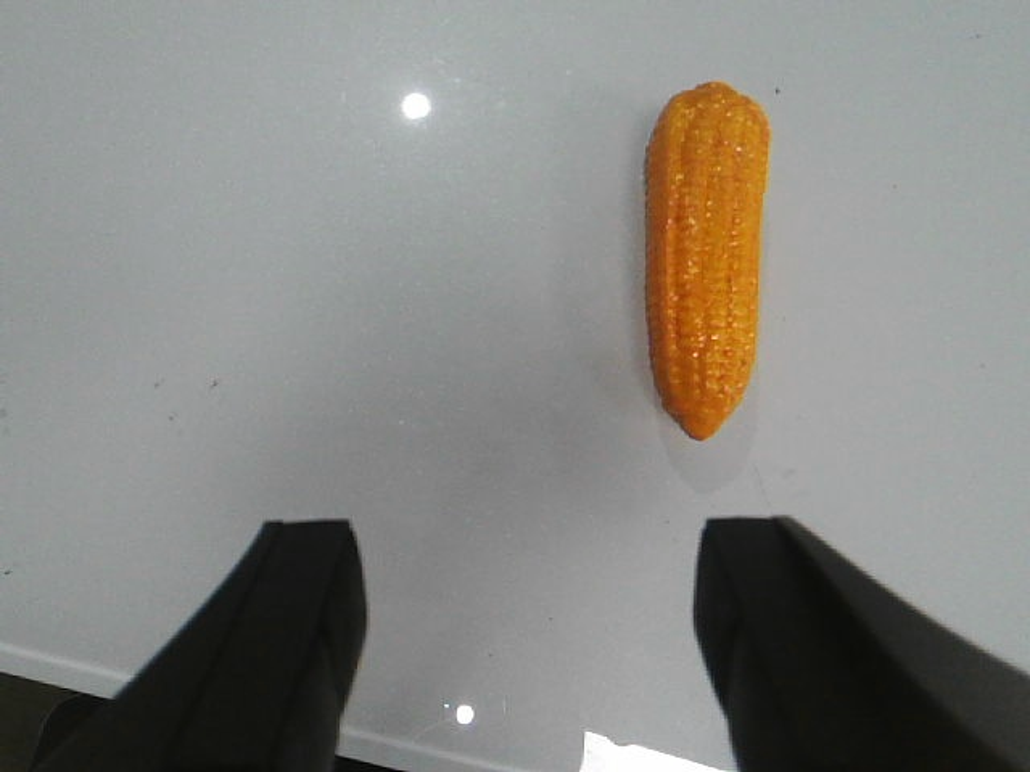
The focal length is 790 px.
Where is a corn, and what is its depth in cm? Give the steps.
Position in the image: (710, 140)
Edge pixels: (690, 434), (712, 82)
Size in pixels = sqrt((712 - 690)^2 + (434 - 82)^2) = 353 px
Actual size: about 13.6 cm
Distance from the camera = focal length * actual size / size in pixels = 790 * 13.6 / 353 = 30.4 cm
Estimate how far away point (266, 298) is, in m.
0.33
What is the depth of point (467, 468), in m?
0.31
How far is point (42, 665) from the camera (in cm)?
29.7
